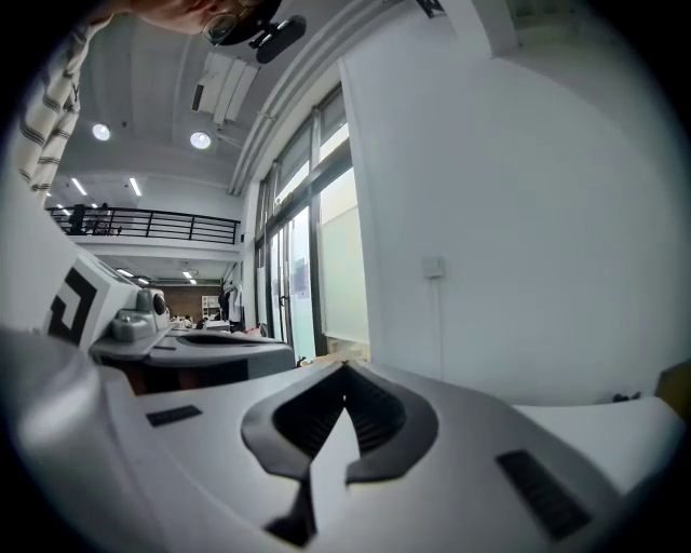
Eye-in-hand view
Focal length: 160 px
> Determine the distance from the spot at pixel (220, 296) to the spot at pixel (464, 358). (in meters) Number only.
4.38
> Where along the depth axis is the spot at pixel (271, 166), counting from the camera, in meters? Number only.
3.41
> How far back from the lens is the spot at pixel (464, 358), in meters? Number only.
0.52
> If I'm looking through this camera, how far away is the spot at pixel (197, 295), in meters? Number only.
6.52
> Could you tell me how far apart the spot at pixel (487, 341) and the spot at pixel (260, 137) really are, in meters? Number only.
4.69
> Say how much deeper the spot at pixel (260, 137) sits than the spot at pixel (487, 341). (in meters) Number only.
2.23
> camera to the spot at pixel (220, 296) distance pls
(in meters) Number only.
3.27
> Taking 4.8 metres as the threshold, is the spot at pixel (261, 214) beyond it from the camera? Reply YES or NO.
NO
